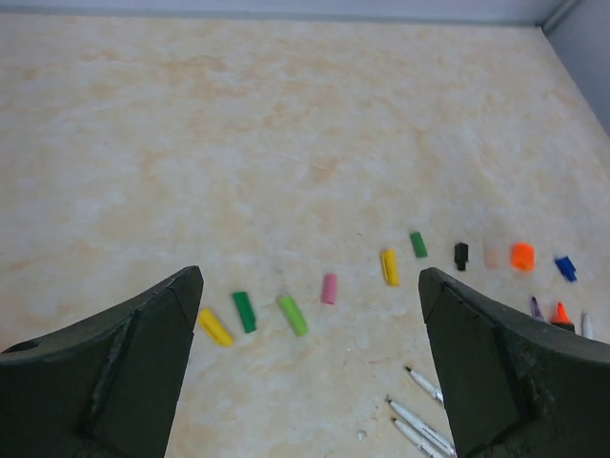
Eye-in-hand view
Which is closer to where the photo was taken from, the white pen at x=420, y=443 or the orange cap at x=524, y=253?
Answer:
The white pen
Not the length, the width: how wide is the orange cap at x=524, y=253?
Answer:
3.1 cm
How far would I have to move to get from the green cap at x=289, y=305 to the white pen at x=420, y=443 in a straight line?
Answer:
18.3 cm
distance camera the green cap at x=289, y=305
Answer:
37.1 cm
